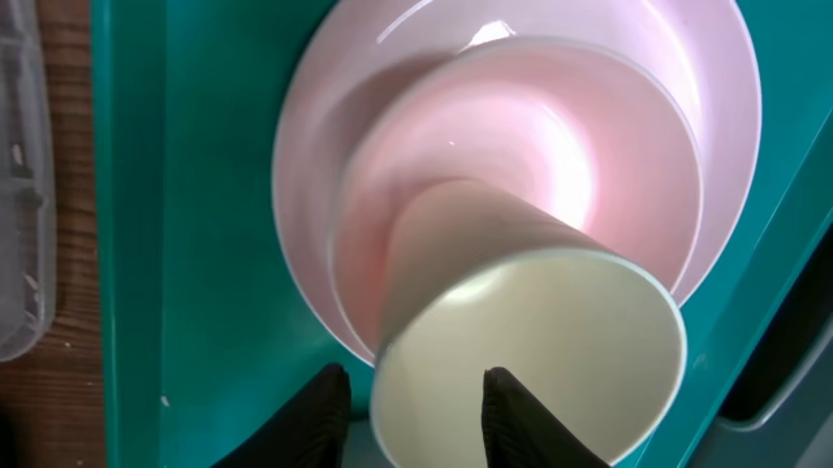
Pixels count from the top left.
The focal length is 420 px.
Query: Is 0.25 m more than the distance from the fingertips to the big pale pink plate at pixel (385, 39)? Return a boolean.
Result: true
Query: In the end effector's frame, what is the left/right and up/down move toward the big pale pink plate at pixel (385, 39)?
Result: 0.010 m left, 0.069 m up
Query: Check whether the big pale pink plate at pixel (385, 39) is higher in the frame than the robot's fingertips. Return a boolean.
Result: true
